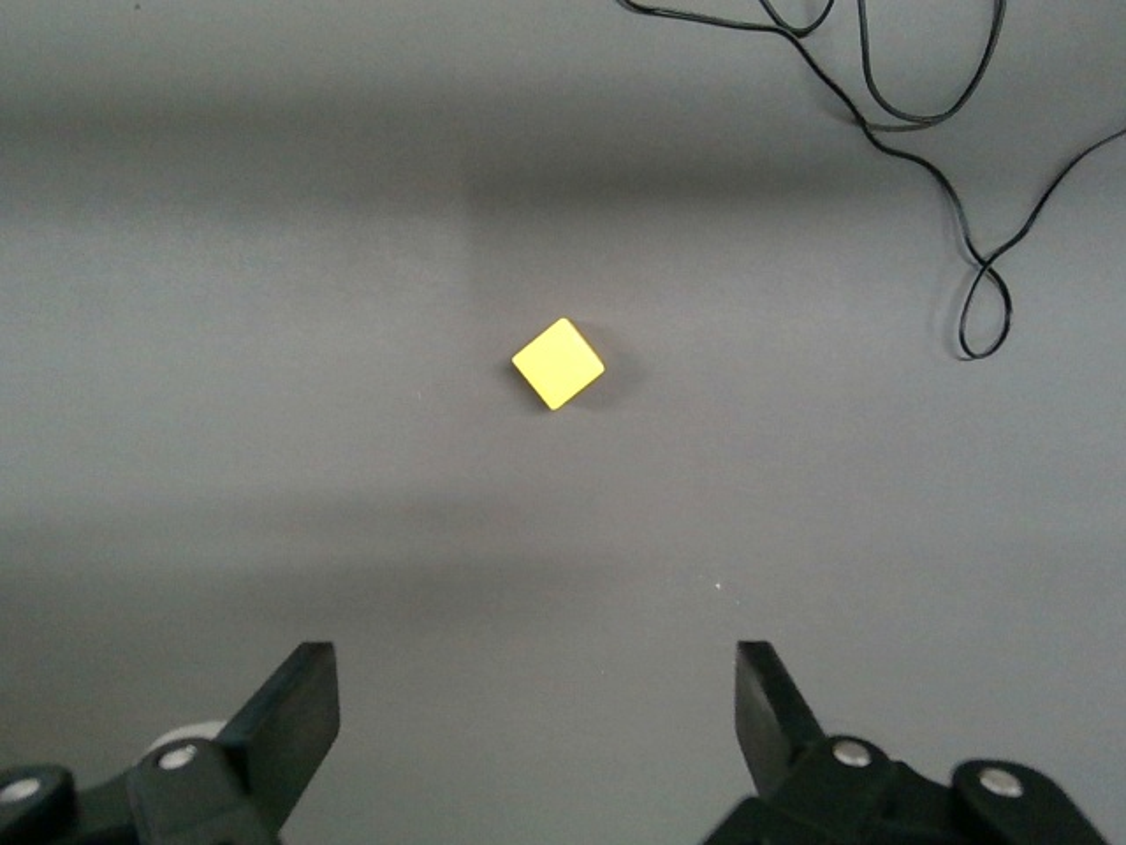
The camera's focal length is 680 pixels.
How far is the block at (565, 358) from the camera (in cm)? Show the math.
Real size ≈ 5.3 cm
Endpoints: (530, 387), (587, 342)
Size in pixels = √((587 − 530)² + (387 − 342)²) = 73 px
Depth = focal length × real size ÷ size in pixels = 680 × 5.3 ÷ 73 = 49.4 cm
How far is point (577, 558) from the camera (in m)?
0.579
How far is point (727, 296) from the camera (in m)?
0.543
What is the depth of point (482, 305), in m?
0.551
